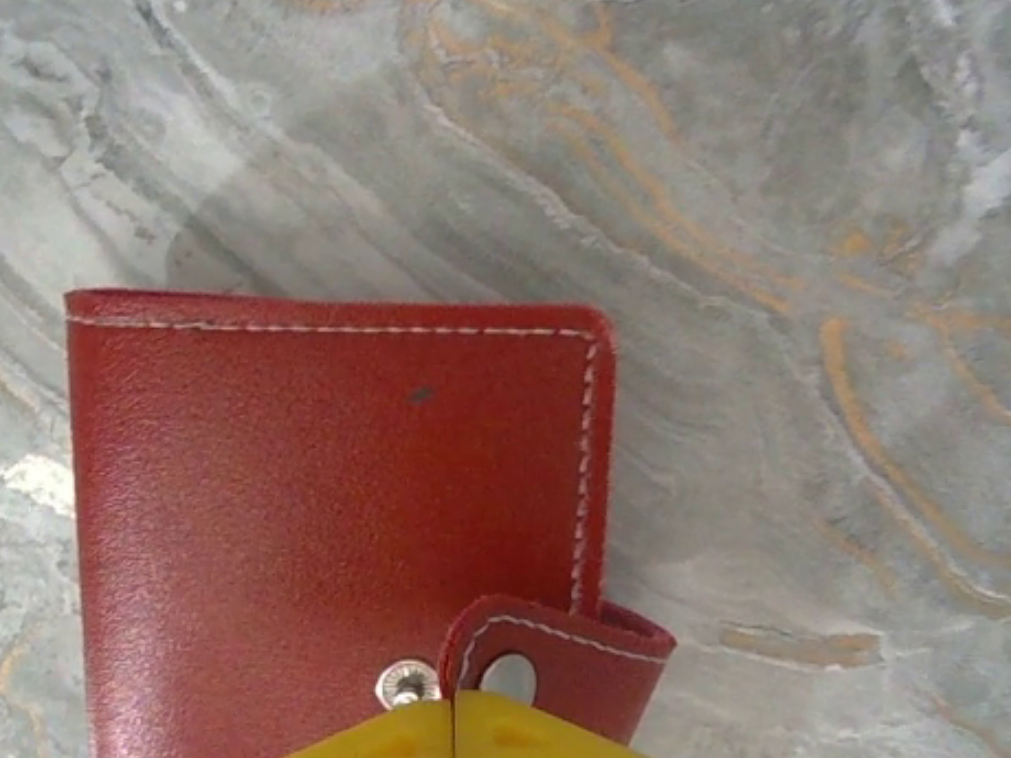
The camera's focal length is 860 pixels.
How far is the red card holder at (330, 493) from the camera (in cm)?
10.5
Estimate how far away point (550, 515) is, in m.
0.096
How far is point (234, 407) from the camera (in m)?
0.097
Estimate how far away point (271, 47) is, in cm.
12.0
